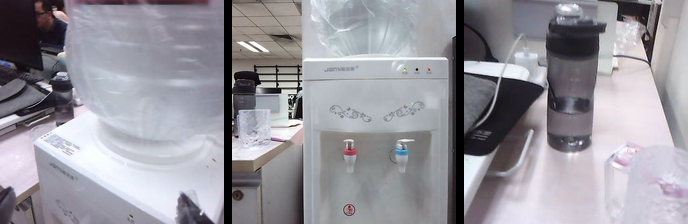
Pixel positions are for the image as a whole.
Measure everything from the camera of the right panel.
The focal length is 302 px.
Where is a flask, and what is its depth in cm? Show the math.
Location: (571, 80)
Edges: (560, 150), (579, 8)
Size in the image = √((579 − 560)² + (150 − 8)²) = 143 px
Real size ≈ 20.5 cm
Depth = focal length × real size ÷ size in the image = 302 × 20.5 ÷ 143 = 43.3 cm
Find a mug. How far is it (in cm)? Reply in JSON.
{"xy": [663, 203], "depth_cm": 27.6}
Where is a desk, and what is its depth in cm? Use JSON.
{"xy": [573, 200], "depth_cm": 37.5}
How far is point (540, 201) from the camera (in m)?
0.370
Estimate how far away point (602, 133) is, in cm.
51.5
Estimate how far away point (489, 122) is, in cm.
40.8
